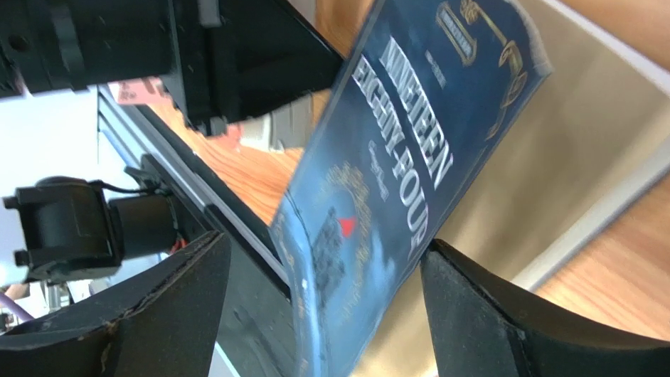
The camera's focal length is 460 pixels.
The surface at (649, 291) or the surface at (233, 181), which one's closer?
surface at (649, 291)
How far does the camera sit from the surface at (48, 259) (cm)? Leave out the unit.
35.9
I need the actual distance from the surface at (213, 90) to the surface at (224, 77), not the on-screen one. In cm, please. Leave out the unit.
0.8
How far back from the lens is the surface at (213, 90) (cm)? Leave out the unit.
19.7
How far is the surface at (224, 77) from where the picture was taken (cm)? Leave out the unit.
19.5
